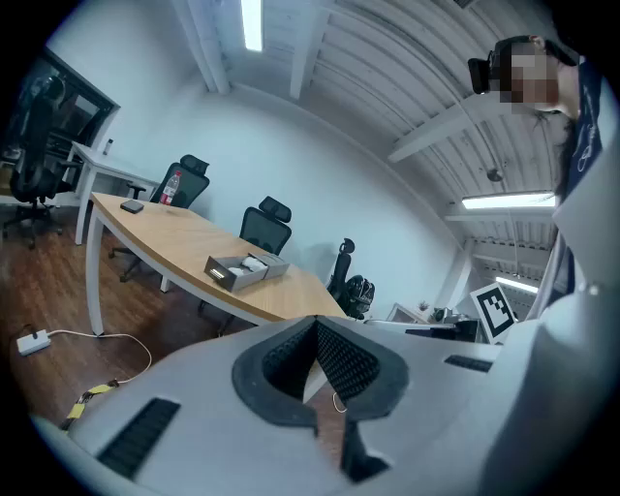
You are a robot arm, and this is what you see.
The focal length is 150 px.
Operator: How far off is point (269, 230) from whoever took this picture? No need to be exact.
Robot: ~144 centimeters
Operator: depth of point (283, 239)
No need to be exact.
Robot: ~154 centimeters
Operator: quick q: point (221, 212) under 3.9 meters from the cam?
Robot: yes
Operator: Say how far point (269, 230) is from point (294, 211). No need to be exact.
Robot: ~61 centimeters
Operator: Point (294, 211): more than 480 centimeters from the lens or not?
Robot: no
